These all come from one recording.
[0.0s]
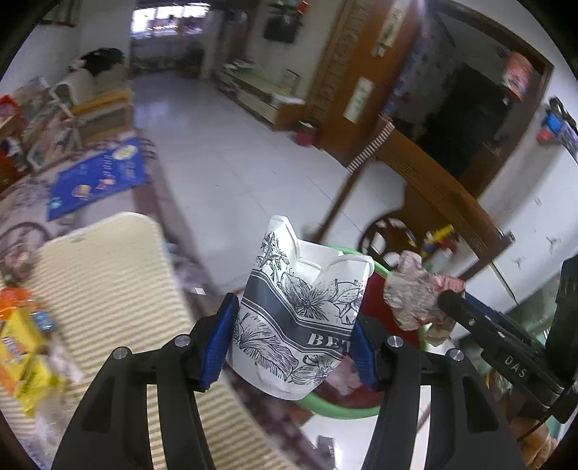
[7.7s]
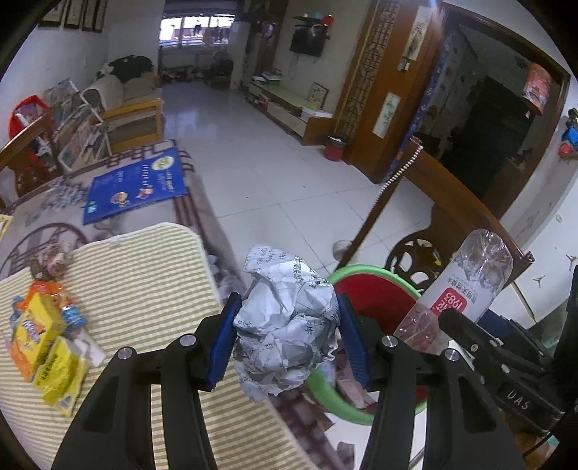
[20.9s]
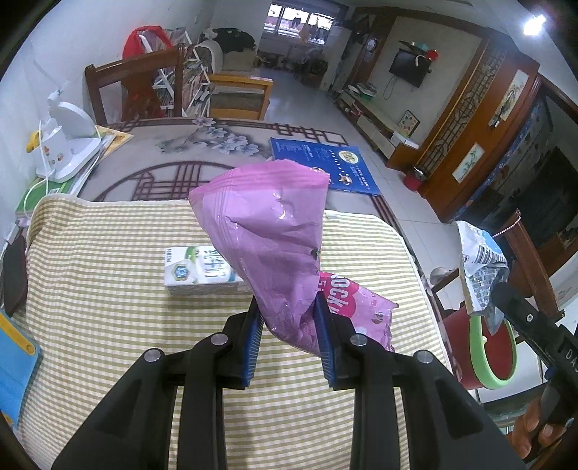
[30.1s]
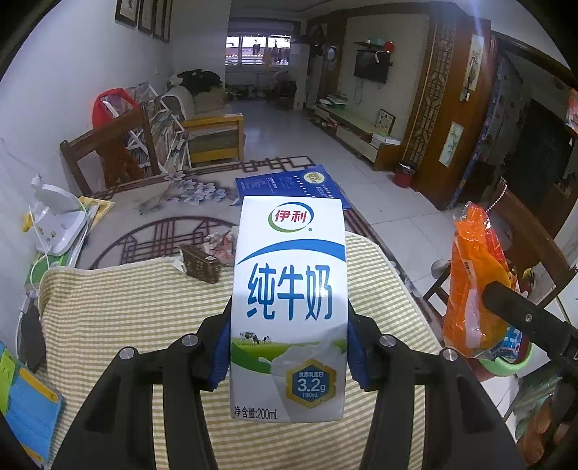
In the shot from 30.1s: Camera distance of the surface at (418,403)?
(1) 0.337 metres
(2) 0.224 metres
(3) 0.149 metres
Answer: 2
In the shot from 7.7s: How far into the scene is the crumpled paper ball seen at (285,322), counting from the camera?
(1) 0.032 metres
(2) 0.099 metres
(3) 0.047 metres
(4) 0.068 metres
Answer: 2
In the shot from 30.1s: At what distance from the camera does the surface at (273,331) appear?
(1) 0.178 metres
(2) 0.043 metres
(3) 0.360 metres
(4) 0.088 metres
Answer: 4
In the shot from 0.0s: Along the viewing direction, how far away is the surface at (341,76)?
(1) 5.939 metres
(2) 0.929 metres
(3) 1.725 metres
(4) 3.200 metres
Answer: 3
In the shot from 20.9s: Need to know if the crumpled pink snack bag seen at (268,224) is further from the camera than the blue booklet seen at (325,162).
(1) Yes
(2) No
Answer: 2
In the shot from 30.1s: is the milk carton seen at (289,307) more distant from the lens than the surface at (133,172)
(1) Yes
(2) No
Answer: 2
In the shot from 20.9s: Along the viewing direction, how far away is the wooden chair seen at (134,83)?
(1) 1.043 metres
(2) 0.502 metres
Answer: 2
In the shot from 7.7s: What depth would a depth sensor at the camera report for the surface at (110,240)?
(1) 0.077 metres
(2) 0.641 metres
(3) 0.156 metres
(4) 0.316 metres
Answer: 4
